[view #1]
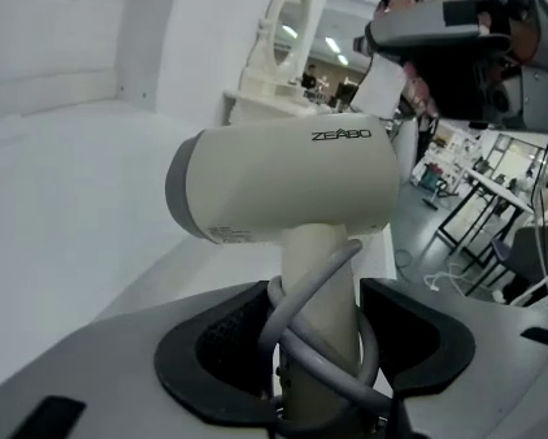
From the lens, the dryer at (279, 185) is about 7.9 centimetres away.
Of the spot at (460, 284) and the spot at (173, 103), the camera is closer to the spot at (173, 103).
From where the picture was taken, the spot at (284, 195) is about 8.0 centimetres away.
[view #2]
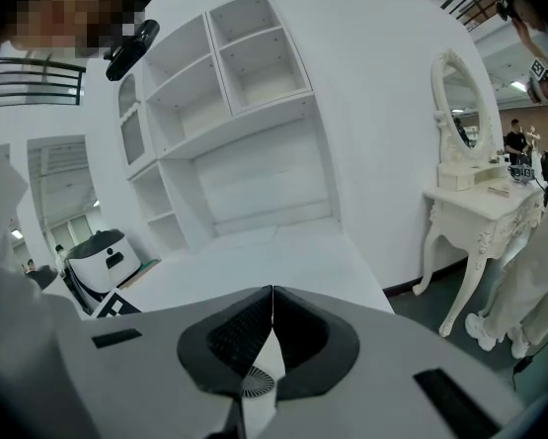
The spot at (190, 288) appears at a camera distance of 44.8 centimetres.
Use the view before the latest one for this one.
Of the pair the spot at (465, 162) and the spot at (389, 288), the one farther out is the spot at (465, 162).
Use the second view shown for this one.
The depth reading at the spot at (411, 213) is 66.4 centimetres.
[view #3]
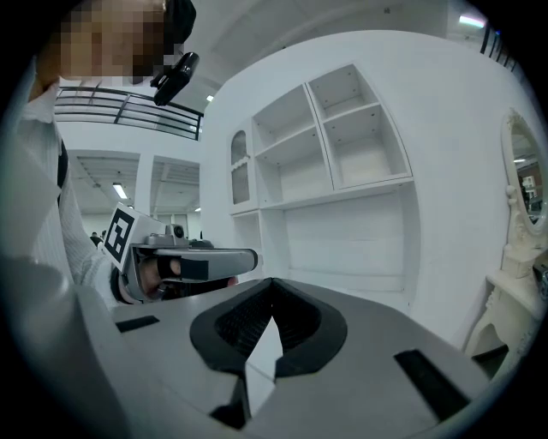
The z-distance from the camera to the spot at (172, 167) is 198.6 centimetres.
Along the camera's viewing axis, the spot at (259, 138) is 77.6 centimetres out.
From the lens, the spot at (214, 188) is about 160.8 centimetres away.
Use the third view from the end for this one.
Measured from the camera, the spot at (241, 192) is 8.3 centimetres away.
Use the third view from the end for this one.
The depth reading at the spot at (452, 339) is 3.8 centimetres.
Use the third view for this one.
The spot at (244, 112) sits 116.8 centimetres from the camera.
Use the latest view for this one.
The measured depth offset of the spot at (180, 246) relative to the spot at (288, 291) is 6.6 centimetres.
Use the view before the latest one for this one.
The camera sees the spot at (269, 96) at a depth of 59.8 centimetres.
